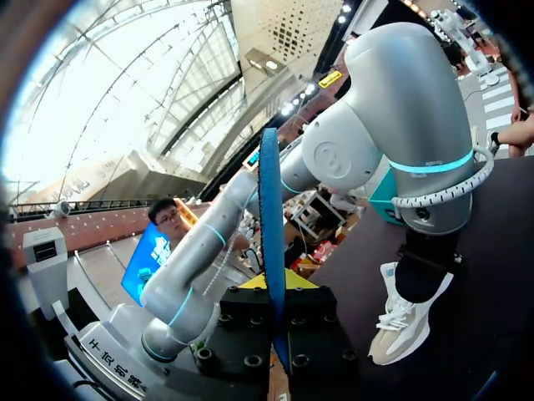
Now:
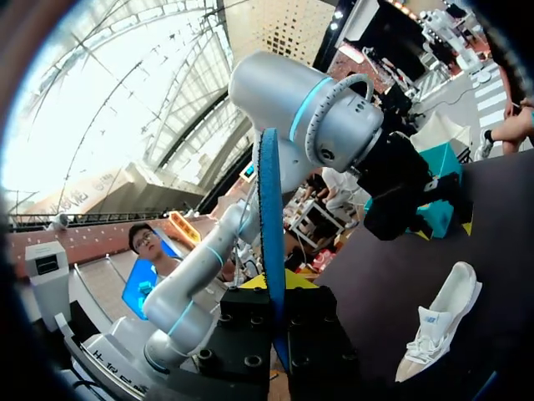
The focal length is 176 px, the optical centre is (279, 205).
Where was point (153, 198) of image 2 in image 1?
[156, 185]
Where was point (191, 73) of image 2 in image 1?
[196, 62]
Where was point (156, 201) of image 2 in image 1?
[158, 188]
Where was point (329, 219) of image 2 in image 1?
[332, 210]
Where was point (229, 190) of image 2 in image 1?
[231, 179]
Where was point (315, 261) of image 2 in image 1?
[316, 251]
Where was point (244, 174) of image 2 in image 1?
[247, 162]
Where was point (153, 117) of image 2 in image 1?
[157, 105]
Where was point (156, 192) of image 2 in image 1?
[158, 179]
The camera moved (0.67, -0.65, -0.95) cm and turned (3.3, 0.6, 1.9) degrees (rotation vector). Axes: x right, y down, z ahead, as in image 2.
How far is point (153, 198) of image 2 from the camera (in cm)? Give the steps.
In image 1: (156, 185)
Lens distortion: too large to triangulate
Depth ~ 484.1 cm
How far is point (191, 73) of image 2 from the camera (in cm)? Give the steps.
In image 1: (196, 62)
Lens distortion: too large to triangulate
Depth ~ 385.4 cm
